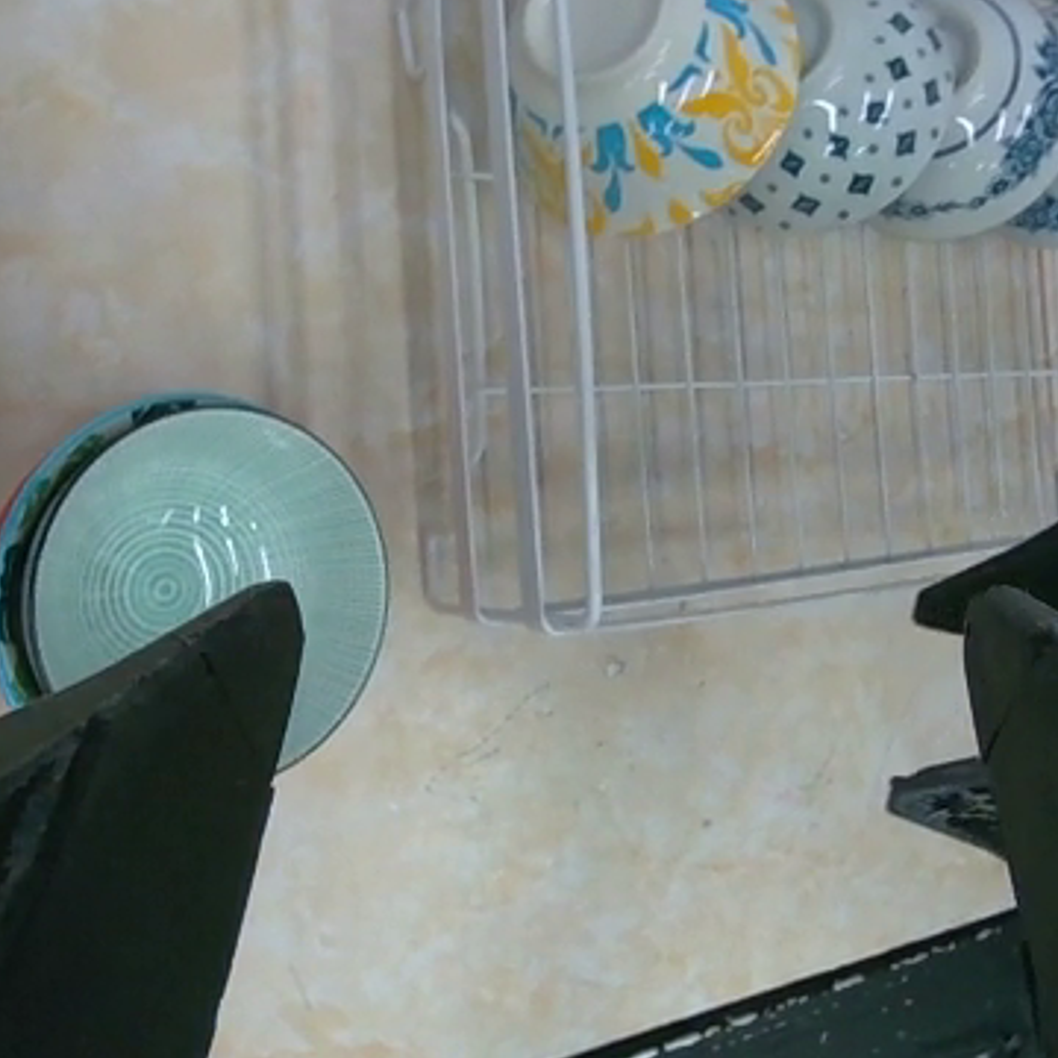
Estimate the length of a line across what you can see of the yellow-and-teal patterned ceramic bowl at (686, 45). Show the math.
Real size ≈ 10.3 cm
Opposite edges: (512, 80), (797, 80)
Apparent size = 797 - 512 = 285 px
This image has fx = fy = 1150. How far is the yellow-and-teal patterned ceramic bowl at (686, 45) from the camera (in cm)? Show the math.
Depth = focal length * real size / apparent size = 1150 * 10.3 / 285 = 41.6 cm
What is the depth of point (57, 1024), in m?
0.09
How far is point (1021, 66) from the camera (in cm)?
46.4
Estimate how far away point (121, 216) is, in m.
0.42
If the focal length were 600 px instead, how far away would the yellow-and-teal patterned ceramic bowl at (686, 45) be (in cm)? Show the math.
Depth = focal length * real size / apparent size = 600 * 10.3 / 285 = 21.7 cm
